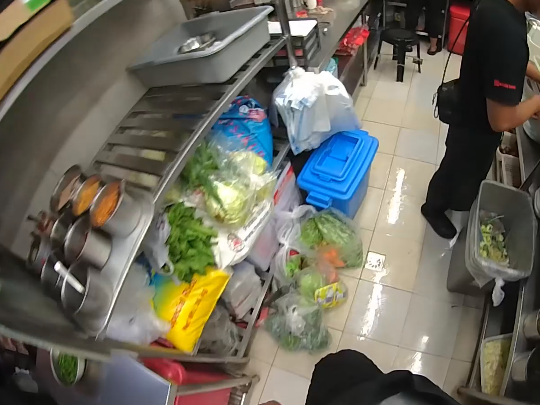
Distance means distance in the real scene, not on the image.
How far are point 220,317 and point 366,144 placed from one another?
107.2cm

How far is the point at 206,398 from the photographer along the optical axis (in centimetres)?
86.7

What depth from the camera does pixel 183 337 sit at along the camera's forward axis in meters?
0.823

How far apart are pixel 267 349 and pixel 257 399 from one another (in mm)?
299

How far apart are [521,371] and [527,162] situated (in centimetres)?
96.9

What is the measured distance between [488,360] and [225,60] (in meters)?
1.507

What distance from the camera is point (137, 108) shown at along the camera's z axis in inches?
37.35

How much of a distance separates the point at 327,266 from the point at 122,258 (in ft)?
3.227

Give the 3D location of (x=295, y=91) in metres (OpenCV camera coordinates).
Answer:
(0.081, -0.431, 1.019)

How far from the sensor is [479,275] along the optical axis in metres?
0.784

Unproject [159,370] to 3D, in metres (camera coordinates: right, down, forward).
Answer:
(-0.414, 0.543, 0.772)

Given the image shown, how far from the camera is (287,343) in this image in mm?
1204

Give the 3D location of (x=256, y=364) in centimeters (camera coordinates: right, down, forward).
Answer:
(-10.7, 83.3, 128.4)

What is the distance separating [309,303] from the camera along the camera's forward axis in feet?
4.011

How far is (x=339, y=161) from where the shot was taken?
1.232m

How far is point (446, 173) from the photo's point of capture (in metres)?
1.017

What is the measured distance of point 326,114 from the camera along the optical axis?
1131 mm

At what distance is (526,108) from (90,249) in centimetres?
116.8
